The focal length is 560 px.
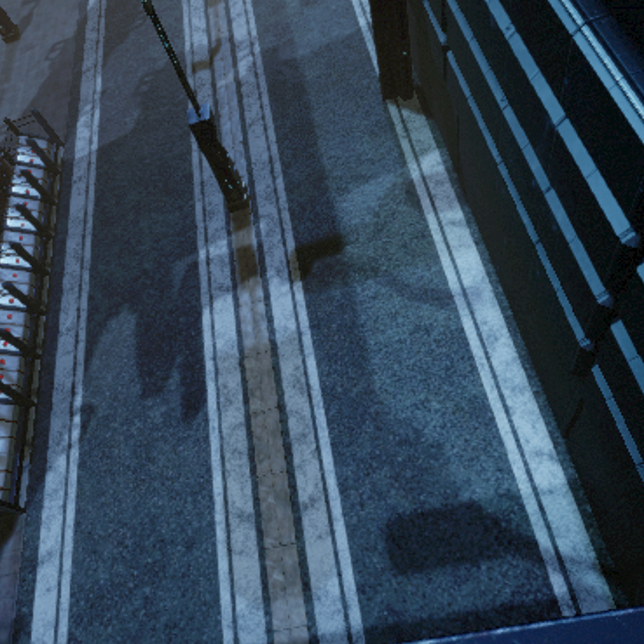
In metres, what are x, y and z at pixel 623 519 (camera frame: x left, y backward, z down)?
(-3.77, -7.11, 2.50)

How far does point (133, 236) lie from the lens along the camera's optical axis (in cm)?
1360

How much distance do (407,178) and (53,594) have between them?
10855 mm

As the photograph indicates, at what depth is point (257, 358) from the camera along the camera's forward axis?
1100cm

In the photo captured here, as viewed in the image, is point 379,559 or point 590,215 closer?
point 590,215

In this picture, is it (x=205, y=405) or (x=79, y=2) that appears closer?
(x=205, y=405)

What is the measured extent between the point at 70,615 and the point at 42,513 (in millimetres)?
2053

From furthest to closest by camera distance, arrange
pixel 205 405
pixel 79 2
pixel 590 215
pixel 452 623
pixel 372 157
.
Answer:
pixel 79 2 → pixel 372 157 → pixel 205 405 → pixel 452 623 → pixel 590 215

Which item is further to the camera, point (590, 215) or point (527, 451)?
point (527, 451)

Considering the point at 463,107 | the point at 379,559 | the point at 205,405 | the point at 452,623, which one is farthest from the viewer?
the point at 205,405

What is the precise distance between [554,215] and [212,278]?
304 inches

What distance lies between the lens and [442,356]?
33.5 ft

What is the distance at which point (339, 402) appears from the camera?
1017cm

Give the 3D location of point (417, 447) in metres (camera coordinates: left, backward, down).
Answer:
(-1.59, -9.43, 2.15)

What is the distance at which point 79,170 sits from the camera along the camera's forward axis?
15.4 meters

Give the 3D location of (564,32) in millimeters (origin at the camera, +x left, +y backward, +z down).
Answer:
(-2094, -5234, -2504)

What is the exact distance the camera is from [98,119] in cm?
1645

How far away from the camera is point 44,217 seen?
1446 cm

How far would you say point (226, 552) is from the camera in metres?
9.13

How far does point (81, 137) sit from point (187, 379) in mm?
9302

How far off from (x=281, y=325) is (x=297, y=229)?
246cm

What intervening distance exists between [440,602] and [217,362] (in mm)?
5974

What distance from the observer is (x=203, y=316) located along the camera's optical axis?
38.9ft
